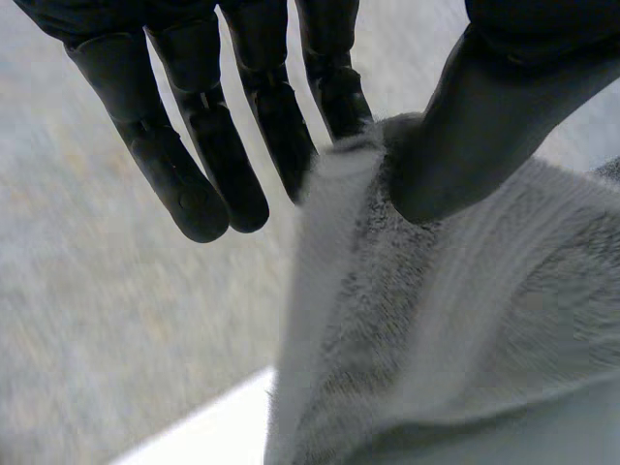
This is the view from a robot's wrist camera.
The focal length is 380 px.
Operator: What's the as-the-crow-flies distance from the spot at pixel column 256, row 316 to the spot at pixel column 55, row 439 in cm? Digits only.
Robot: 33.2
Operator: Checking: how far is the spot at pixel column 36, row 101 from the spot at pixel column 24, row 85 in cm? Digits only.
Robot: 2.6
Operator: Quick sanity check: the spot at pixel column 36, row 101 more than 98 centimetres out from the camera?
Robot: no
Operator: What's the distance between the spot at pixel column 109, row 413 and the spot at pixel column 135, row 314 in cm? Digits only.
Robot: 15.0
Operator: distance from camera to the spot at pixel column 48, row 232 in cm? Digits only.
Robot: 55.1
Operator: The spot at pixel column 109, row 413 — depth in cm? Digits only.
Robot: 56.5
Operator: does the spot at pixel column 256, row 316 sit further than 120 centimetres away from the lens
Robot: no
